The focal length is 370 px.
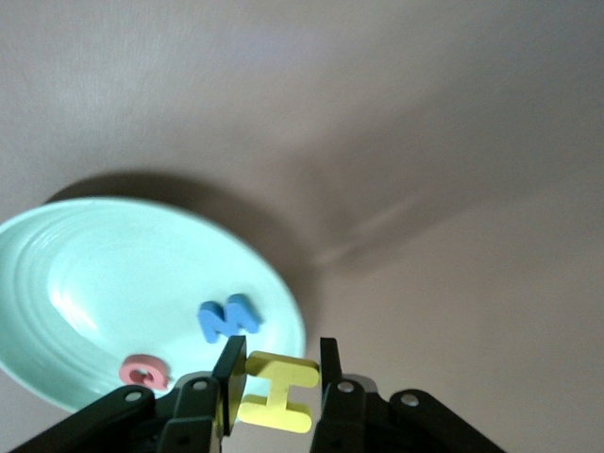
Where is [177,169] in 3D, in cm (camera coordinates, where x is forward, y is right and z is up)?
(19.5, -6.8, 3.3)

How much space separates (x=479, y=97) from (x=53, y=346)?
311mm

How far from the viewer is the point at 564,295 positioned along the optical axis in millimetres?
251

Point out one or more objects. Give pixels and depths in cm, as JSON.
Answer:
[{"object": "mint green plate", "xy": [104, 274], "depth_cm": 22.6}, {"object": "red letter", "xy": [143, 370], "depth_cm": 27.2}]

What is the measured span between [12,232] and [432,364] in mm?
290

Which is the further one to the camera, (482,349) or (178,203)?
(482,349)

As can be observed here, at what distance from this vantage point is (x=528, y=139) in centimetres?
19.1

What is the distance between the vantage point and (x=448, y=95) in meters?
0.18

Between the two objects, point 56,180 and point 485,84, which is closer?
point 485,84

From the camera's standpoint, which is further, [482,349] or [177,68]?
[482,349]

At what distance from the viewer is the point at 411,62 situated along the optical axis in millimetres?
170

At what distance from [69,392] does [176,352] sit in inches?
3.30

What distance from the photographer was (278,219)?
0.21 meters

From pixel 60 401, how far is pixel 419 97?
0.31 m

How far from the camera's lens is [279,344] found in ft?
0.81

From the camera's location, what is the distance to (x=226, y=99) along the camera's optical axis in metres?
0.18

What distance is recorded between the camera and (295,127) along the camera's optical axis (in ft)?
0.61

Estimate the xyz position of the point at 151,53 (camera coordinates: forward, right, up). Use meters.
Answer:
(0.166, -0.070, 0.081)
